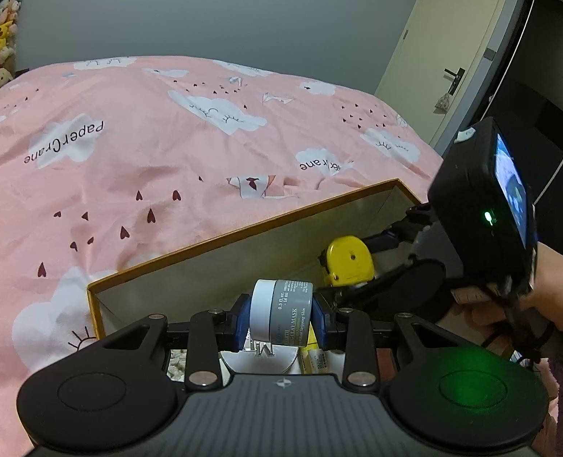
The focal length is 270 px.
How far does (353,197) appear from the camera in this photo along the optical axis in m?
0.239

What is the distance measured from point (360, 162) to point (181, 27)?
163.4 cm

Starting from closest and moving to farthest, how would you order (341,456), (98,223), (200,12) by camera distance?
(341,456), (98,223), (200,12)

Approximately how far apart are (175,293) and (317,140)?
550 millimetres

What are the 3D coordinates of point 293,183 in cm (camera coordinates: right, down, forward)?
(1.9, -7.1, 42.7)

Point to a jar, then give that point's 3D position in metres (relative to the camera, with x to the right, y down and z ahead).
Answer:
(282, 312), at (0.001, 0.042, 0.130)

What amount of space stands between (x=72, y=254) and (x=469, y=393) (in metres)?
0.290

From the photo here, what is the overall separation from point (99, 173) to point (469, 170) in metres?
0.425

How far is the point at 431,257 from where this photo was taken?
0.158 metres

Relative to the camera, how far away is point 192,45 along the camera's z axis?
1.481 m

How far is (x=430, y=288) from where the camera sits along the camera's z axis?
14.0 centimetres

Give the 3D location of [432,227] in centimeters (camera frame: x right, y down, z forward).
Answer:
(11.5, -0.1, 18.4)

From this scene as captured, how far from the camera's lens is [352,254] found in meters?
0.249

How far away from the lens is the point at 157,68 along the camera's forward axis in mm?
738

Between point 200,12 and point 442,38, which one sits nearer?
point 200,12

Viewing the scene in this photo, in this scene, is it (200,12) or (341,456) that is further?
(200,12)

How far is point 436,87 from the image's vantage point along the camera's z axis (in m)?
1.730

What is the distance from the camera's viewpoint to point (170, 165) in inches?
14.32
